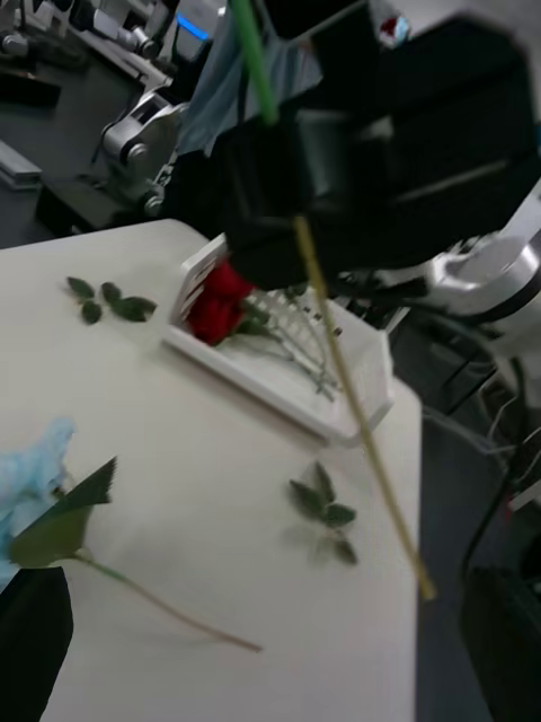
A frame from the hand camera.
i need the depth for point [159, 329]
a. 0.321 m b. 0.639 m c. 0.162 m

b

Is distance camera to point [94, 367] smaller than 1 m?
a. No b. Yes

b

